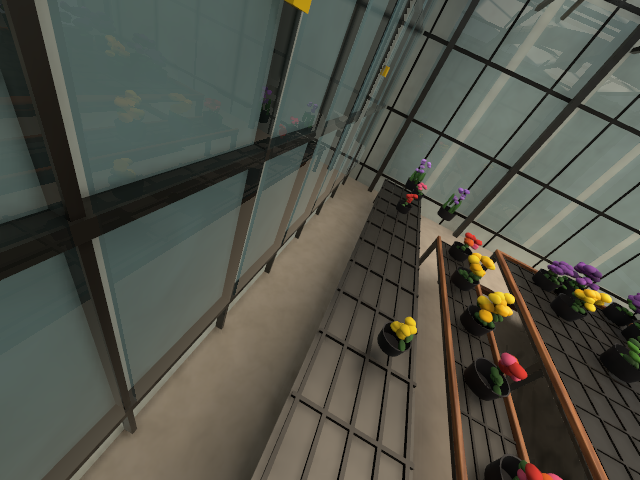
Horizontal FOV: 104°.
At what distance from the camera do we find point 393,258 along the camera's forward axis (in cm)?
294.6

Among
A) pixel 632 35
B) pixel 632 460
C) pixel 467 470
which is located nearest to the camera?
pixel 467 470

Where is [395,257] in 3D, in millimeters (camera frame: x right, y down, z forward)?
(889, 206, 2956)

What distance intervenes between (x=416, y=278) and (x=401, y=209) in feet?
4.166

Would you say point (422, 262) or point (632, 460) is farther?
point (422, 262)

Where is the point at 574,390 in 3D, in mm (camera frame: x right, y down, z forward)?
(2073, 1226, 2045)

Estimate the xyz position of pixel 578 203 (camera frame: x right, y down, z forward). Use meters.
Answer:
(4.761, -0.672, 4.623)

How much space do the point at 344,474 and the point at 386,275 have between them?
1.710 meters

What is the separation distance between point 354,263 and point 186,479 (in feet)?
6.367

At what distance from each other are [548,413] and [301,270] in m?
3.135

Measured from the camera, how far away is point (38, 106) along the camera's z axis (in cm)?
39.7

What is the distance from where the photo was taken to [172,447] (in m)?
1.503

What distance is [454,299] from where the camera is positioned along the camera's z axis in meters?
2.584

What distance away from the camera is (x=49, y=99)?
0.405 metres

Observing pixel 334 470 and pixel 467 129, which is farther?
pixel 467 129

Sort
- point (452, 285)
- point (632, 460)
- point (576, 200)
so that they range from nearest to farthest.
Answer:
1. point (632, 460)
2. point (452, 285)
3. point (576, 200)

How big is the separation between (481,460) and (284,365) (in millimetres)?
1419

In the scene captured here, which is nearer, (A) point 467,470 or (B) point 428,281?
(A) point 467,470

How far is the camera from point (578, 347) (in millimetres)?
2510

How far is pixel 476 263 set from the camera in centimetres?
257.2

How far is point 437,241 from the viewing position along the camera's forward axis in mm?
3477

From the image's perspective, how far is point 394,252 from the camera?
305.4cm

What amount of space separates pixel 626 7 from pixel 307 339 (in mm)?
5997
